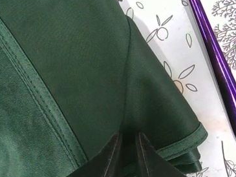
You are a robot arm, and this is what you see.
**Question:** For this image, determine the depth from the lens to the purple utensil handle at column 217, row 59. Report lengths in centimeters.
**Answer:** 13.5 centimetres

